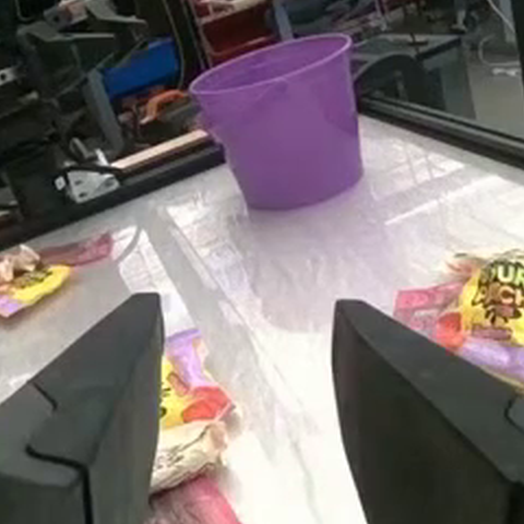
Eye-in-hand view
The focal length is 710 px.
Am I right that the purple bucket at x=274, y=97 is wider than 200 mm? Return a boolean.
False
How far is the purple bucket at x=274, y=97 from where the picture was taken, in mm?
The z-distance from the camera to the purple bucket at x=274, y=97 is 554 mm.
